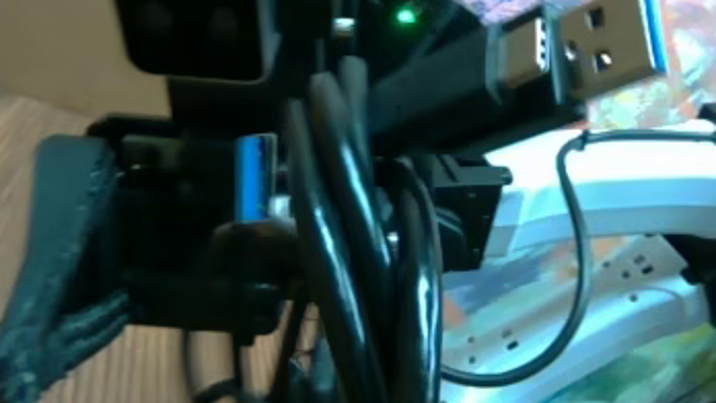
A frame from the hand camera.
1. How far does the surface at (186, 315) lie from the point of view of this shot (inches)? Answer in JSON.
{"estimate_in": 9.1}
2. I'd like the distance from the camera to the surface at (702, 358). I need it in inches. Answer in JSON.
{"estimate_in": 55.7}
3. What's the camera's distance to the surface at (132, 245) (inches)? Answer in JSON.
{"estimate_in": 8.9}
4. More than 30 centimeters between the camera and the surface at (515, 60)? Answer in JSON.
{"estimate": false}
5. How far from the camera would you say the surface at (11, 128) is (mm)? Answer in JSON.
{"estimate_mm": 807}
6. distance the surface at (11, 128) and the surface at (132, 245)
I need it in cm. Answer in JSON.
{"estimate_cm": 67.6}
